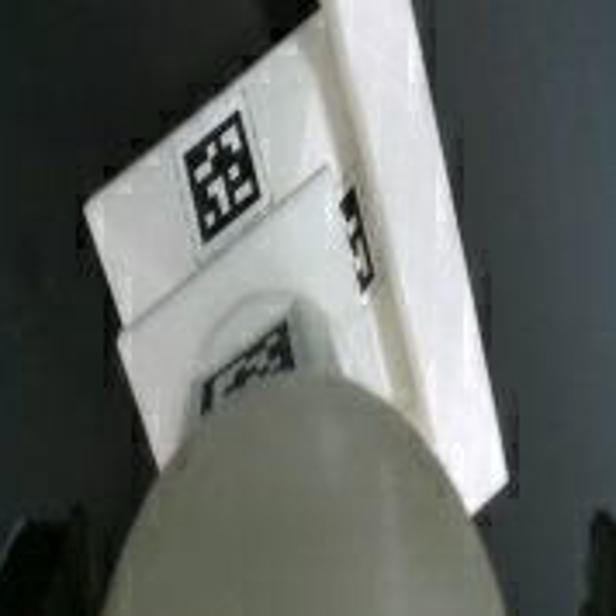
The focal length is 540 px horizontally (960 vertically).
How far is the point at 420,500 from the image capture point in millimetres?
71

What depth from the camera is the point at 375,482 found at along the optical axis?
0.07m

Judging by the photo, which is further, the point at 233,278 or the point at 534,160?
the point at 534,160

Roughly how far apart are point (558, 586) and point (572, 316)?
0.221ft

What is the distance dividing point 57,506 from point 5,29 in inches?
3.73

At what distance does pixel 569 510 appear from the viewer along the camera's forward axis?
23.0 cm

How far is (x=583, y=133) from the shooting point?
203 mm

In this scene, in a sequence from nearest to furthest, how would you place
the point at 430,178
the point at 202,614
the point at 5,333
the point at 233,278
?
the point at 202,614 → the point at 233,278 → the point at 430,178 → the point at 5,333

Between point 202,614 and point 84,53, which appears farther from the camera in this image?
point 84,53

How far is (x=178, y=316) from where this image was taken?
129 mm

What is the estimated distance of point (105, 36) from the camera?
0.17m

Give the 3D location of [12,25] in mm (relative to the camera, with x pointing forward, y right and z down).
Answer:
(171, -94, -50)

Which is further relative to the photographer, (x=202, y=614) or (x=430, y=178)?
(x=430, y=178)

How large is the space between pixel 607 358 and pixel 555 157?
0.176ft

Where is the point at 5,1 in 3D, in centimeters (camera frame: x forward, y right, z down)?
(17.0, -9.5, -5.4)

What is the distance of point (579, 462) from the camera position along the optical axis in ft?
0.74

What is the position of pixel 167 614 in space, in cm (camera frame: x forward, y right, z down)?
(6.8, -1.7, 2.1)

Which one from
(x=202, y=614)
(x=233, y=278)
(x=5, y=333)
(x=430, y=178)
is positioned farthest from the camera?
(x=5, y=333)

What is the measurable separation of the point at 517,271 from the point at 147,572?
0.566ft

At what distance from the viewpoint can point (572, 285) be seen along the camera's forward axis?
21.3cm

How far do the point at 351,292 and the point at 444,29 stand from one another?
8.6cm

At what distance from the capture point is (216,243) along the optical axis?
16.6cm
